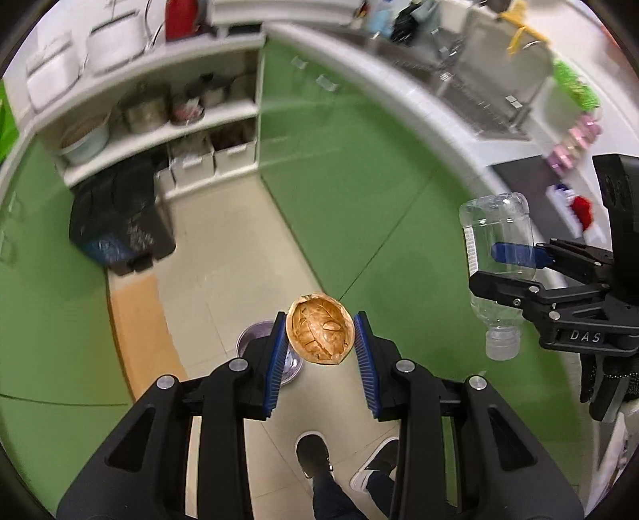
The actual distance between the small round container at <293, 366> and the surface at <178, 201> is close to 97.4 cm.
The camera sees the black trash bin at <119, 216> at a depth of 63.3 cm.
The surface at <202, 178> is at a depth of 107.6 cm.
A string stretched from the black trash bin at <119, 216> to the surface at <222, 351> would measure 63.2 cm.
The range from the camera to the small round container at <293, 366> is 74.6 cm.
